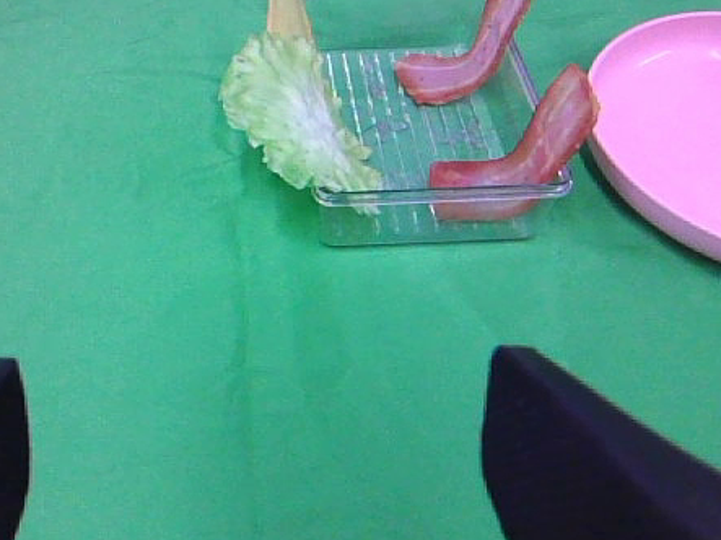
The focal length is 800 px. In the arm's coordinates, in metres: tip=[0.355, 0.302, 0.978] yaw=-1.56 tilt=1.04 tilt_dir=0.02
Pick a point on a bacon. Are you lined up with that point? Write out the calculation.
Bacon: pixel (433, 78)
Where the gripper would land if lowered straight down: below the image
Gap right in the image ≈ 0.126 m
Gap up in the image ≈ 0.344 m
Image right, in the arm's axes = (cos(yaw), sin(yaw)) = (cos(-1.56), sin(-1.56)) = (0.011, -1.000)
Image up, in the arm's axes = (-sin(yaw), cos(yaw)) = (1.000, 0.011)
Move = gap right * image right + gap up * image up = 0.126 * (0.011, -1.000) + 0.344 * (1.000, 0.011) = (0.345, -0.122) m
New position = tip + move = (0.355, 0.302) + (0.345, -0.122) = (0.700, 0.180) m
Distance to move = sqrt(0.345^2 + (-0.122)^2) = 0.366 m
Lined up (within 0.02 m)? 0.366 >= 0.02, so no
